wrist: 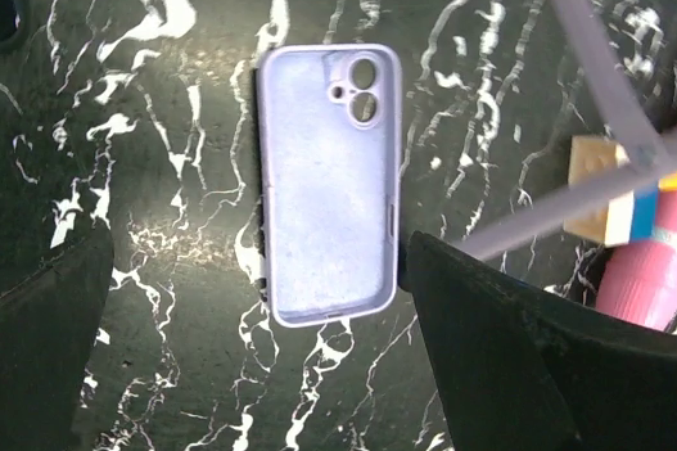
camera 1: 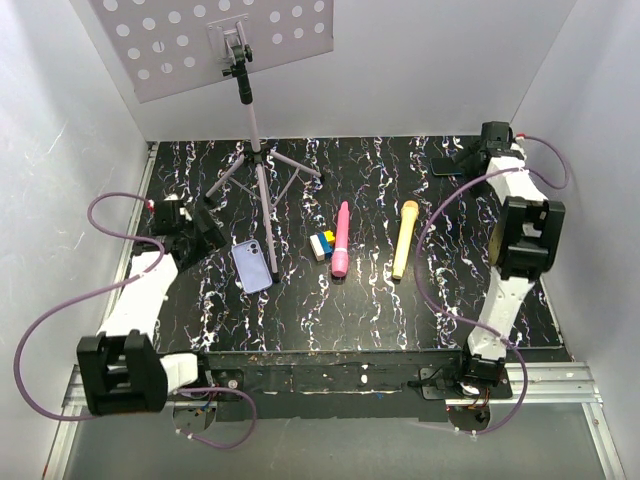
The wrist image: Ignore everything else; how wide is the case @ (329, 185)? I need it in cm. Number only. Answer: 7.8
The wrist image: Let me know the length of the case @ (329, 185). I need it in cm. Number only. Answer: 15.2
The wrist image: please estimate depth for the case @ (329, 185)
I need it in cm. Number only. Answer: 27.5
